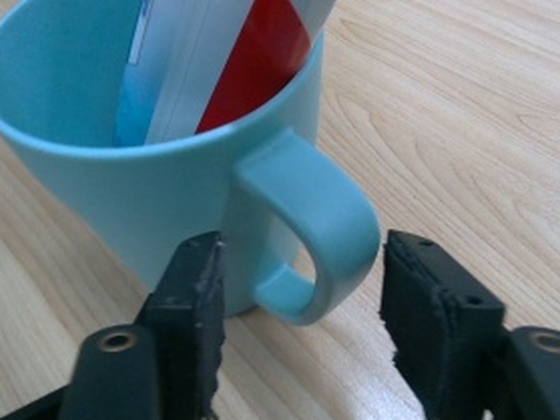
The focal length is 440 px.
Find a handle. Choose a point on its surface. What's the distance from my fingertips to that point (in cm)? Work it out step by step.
Where the fingertips would meet: pixel (300, 266), depth ≈ 11.2 cm
Handle: pixel (294, 185), depth ≈ 7.7 cm
Ahead = object depth - fingertip depth = 7.7 - 11.2 = -3.5 cm
Right of the fingertips ≈ -0.4 cm
Down from the fingertips ≈ -1.6 cm
Total distance = √(ahead² + right² + down²) = √((-3.5)² + (-0.4)² + (-1.6)²) = 3.9 cm
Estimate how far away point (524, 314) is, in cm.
16.4
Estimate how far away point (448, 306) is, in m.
0.072
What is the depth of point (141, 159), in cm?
7.2
